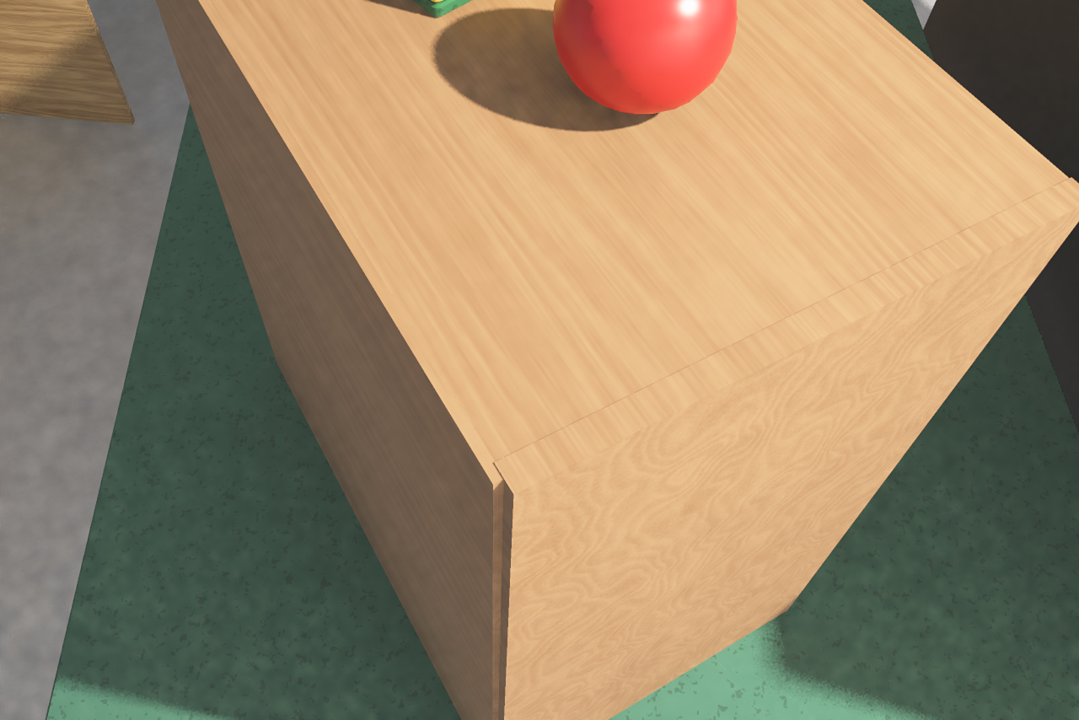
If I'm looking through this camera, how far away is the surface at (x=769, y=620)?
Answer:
70.4 cm.
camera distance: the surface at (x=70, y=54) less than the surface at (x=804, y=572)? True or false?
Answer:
False.
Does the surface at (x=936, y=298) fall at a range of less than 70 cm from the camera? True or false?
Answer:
True.
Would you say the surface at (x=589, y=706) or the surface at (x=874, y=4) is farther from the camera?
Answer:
The surface at (x=874, y=4).
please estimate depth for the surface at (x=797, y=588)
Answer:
66.3 cm.
